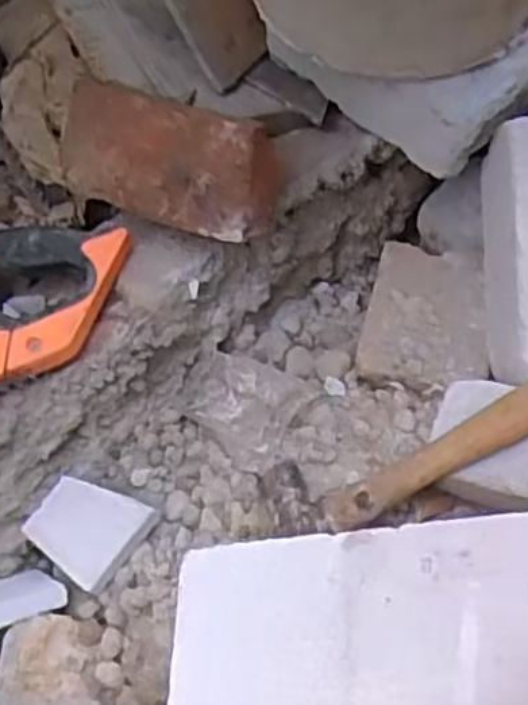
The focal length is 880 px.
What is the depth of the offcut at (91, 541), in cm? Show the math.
Edge pixels: (146, 503), (78, 587)
Real span ≈ 7.6 cm
Span in pixels = sqrt((146 - 78)^2 + (587 - 503)^2) = 108 px
Depth = focal length * real span / span in pixels = 880 * 7.6 / 108 = 61.9 cm
